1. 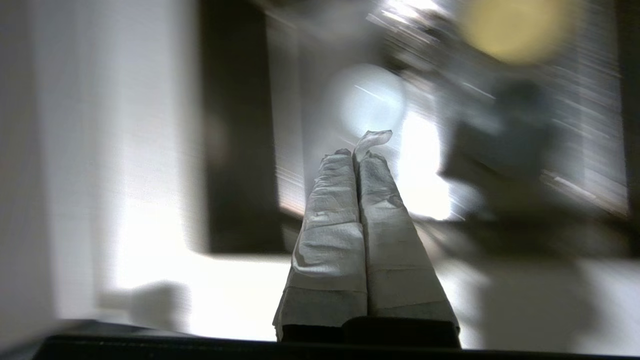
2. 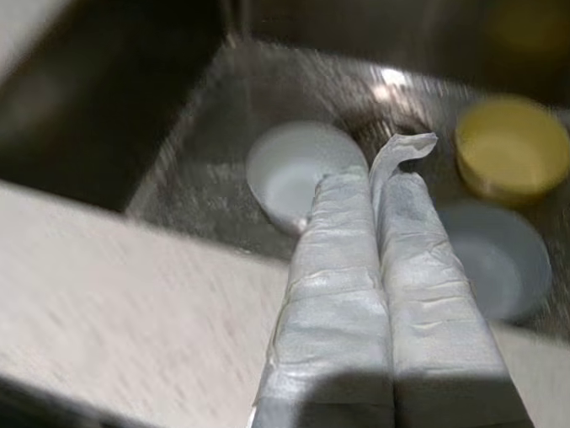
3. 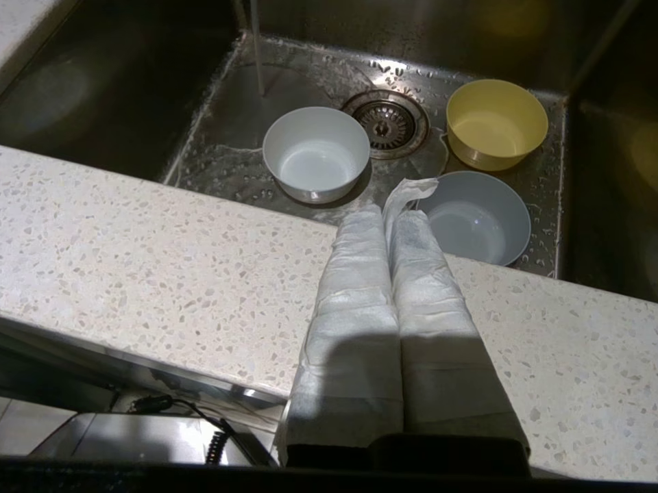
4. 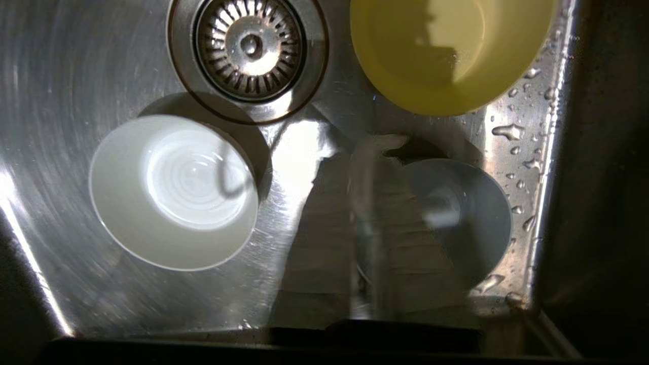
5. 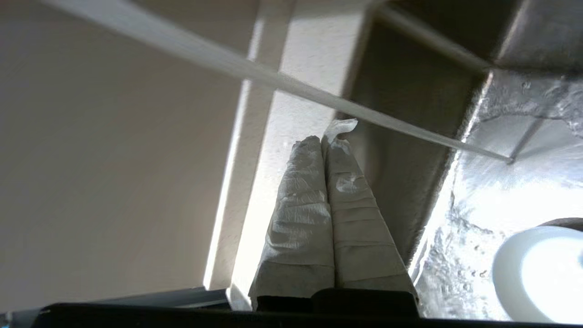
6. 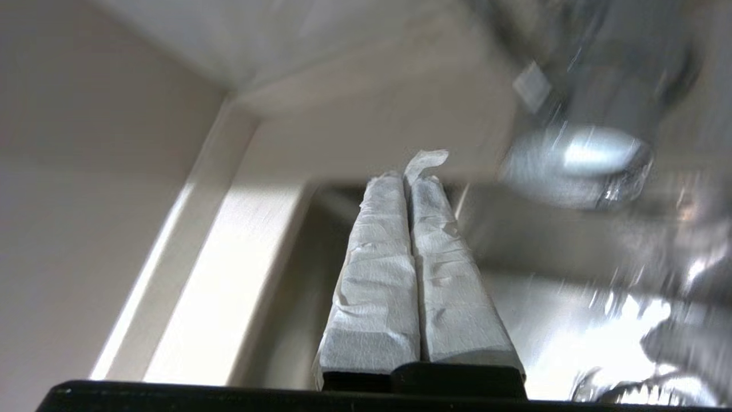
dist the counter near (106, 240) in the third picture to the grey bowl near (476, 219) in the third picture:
353 mm
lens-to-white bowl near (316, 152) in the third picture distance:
516 mm
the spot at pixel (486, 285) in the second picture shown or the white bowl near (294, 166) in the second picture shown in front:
The spot at pixel (486, 285) in the second picture shown
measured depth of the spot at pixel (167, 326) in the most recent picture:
479 mm
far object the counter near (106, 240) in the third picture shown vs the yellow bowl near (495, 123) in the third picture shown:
The yellow bowl
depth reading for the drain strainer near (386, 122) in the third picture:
550 mm
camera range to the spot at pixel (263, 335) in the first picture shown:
353 mm
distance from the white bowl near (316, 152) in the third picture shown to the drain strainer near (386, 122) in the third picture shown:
103 mm
